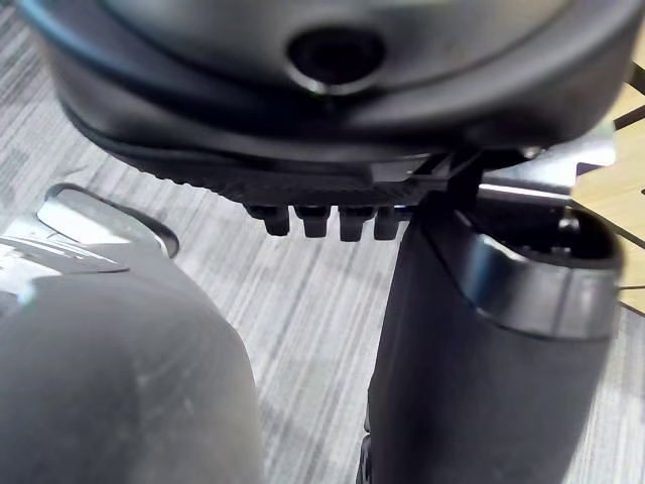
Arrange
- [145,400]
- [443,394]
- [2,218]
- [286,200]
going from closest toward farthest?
[443,394] < [286,200] < [145,400] < [2,218]

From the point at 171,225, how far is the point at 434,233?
59.6 cm

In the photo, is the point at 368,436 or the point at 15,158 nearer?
the point at 368,436

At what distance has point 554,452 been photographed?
0.051m

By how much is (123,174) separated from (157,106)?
0.628 meters

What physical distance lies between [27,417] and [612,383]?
107.5 centimetres

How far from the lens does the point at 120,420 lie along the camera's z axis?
0.118 m

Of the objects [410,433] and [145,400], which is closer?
[410,433]

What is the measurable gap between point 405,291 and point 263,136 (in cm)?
4.1

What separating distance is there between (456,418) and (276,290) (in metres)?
0.551

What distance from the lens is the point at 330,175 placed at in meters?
0.060

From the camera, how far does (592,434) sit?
0.732 meters

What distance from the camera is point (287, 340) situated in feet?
1.910

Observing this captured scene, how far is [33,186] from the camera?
0.510 meters

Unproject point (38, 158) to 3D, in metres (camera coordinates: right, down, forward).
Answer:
(-0.520, -0.178, 0.516)

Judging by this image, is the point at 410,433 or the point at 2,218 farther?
the point at 2,218

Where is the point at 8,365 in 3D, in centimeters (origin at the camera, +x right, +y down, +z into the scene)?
(-12.4, 4.0, 11.1)

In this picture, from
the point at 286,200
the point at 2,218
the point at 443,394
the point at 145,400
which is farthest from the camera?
the point at 2,218

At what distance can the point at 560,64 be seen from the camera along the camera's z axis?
0.039m

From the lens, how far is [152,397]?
139 mm

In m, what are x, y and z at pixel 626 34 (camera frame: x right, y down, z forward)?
(0.038, -0.029, 0.037)

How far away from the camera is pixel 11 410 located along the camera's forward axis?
3.71 inches

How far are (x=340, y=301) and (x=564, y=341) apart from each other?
22.62 inches
